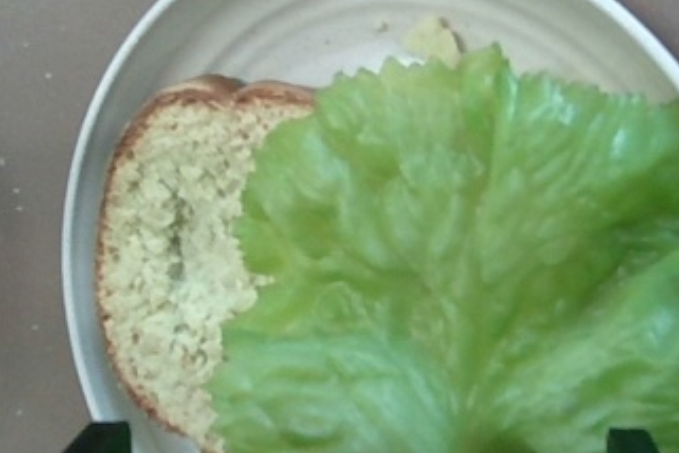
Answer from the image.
Forward gap along the gripper's axis between gripper tips and the bread slice at pixel (174,278)? Answer in a sentence.

The along-axis distance from the fingertips to the bread slice at pixel (174,278) works out to 2.9 inches.

need to line the fingers up with the bread slice at pixel (174,278), which way, left or right? Answer in a sentence.

For alignment with the bread slice at pixel (174,278), the direction of travel is left.

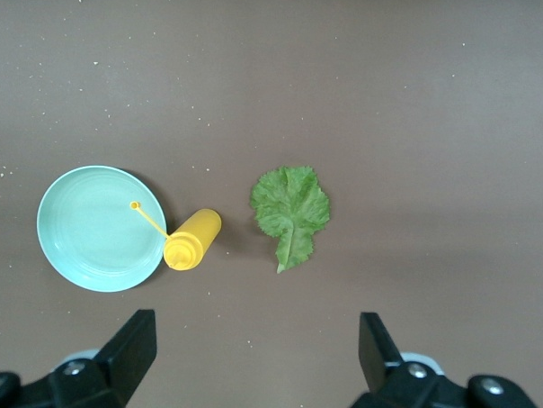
Forward gap along the gripper's axis between gripper tips and the bottle at pixel (186,246)? Answer in a sentence.

The along-axis distance from the fingertips to the bottle at pixel (186,246) works out to 9.3 inches.

need to line the fingers up with the bottle at pixel (186,246), which way, left or right? Answer in a sentence.

For alignment with the bottle at pixel (186,246), the direction of travel is left.

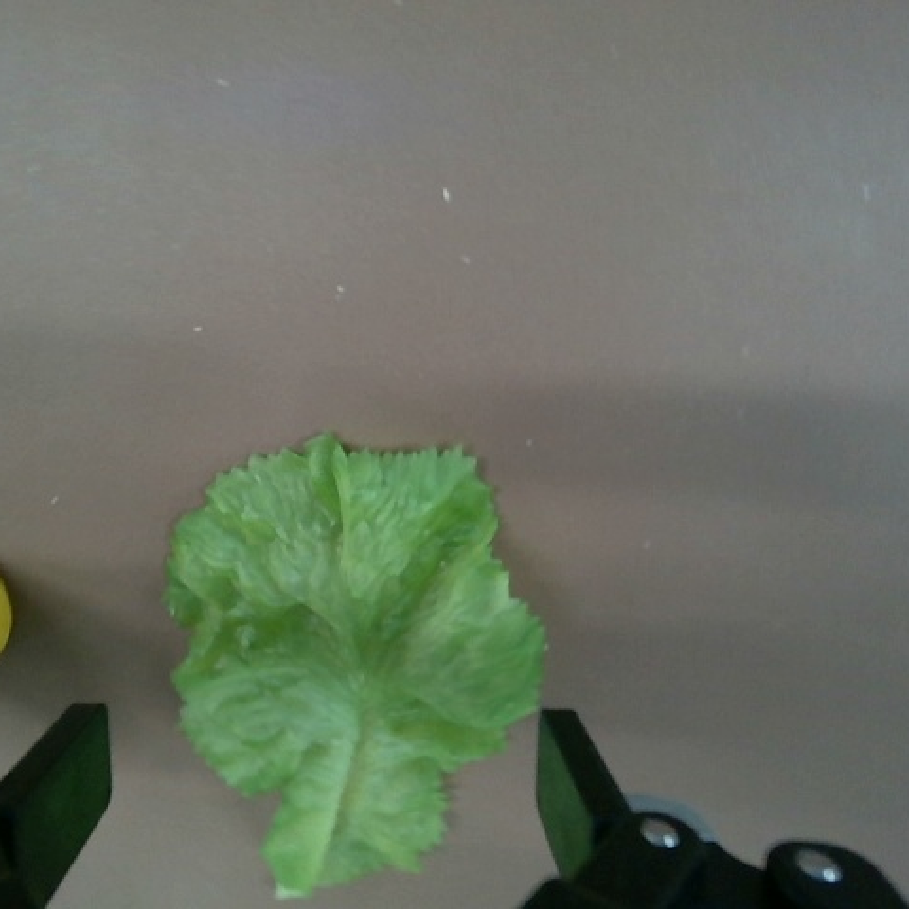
Forward gap along the gripper's axis between gripper tips and the crinkled green lettuce leaf at pixel (362,661)? Answer in a sentence.

The along-axis distance from the fingertips to the crinkled green lettuce leaf at pixel (362,661) works out to 2.4 inches.

